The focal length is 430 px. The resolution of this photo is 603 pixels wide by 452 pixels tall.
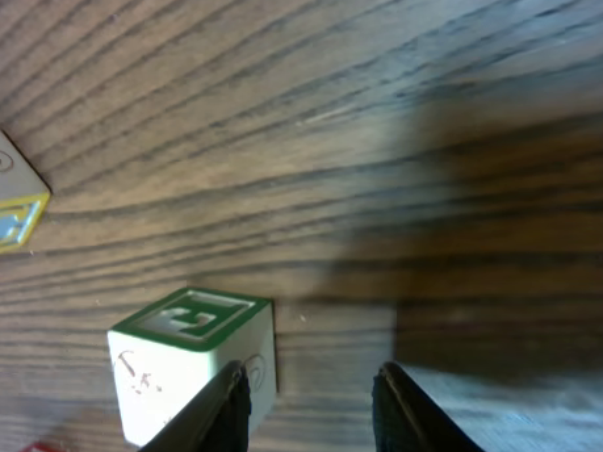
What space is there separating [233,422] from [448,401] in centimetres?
5.1

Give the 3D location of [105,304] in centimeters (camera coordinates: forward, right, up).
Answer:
(14.3, -6.5, -2.6)

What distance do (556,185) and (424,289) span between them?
3.4 centimetres

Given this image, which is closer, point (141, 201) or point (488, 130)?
point (488, 130)

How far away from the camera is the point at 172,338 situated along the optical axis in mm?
98

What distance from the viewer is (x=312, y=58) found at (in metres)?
0.10

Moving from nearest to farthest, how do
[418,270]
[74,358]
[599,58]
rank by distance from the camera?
1. [599,58]
2. [418,270]
3. [74,358]

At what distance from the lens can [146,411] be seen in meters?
0.10

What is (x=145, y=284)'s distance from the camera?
0.13 m

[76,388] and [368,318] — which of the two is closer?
[368,318]

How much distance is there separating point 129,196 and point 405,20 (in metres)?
0.09

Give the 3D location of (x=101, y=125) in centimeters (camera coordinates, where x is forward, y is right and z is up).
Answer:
(12.6, -5.9, 2.9)

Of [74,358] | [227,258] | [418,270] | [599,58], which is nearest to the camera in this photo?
[599,58]

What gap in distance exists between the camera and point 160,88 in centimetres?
11.4

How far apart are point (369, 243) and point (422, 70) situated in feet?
0.13

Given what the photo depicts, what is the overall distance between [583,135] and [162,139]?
0.10 m

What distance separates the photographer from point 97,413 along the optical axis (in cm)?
16.0

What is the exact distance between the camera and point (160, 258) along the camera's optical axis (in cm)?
12.8

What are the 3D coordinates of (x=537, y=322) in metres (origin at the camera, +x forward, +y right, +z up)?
(0.087, 0.049, -0.020)

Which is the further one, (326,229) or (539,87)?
(326,229)

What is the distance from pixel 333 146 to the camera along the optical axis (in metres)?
0.10

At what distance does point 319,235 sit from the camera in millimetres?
104

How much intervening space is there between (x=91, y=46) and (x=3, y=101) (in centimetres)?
4.6
